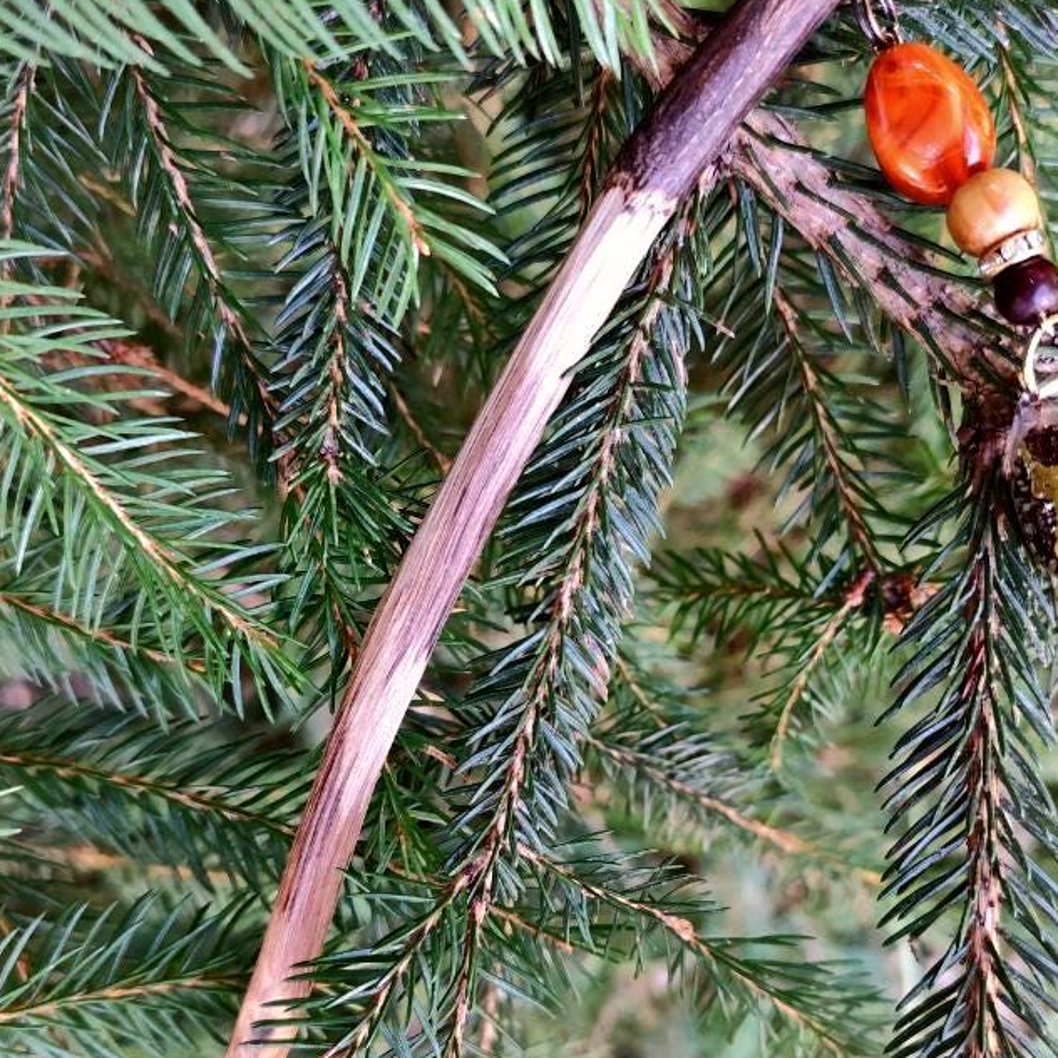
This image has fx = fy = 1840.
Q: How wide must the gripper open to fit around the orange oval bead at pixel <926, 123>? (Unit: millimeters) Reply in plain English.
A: Best guess: 15mm.
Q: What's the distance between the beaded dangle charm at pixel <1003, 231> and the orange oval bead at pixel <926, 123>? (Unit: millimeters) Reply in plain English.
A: It comes to 16mm.
